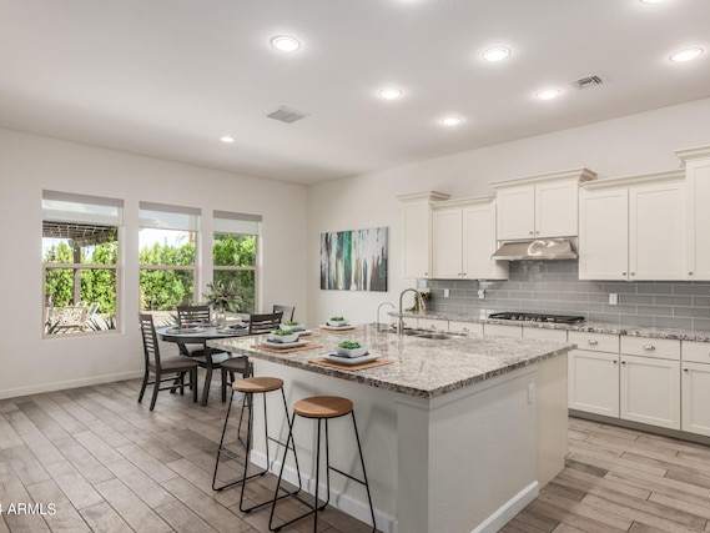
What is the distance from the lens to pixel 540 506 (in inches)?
106

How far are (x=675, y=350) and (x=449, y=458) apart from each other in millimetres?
2660

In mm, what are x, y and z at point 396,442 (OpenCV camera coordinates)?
(216, 918, 2411)

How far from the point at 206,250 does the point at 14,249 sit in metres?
2.24

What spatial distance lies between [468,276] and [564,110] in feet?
6.67

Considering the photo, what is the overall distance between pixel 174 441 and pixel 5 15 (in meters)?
3.16

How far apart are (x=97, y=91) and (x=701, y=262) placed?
5.25m

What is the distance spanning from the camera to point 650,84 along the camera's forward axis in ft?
12.1

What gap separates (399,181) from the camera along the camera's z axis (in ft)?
21.8

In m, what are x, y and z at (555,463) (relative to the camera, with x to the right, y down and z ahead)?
(1.35, 1.33, 3.08)

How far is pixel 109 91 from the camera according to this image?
4027 millimetres

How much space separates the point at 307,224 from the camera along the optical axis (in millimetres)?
8137

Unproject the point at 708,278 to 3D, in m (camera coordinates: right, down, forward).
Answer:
(2.85, 0.10, 3.65)

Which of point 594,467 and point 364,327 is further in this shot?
point 364,327

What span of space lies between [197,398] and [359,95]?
3.56 meters

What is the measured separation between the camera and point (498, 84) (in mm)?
3763

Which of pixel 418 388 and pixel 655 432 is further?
pixel 655 432

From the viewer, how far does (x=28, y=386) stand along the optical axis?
5299mm

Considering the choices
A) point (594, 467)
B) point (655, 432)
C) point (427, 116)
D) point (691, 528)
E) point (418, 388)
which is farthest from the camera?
point (427, 116)

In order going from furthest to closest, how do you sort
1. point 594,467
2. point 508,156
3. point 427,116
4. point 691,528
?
point 508,156 → point 427,116 → point 594,467 → point 691,528

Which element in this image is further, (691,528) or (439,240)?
(439,240)

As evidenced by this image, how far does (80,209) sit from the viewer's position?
5688 millimetres

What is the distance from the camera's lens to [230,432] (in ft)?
13.2
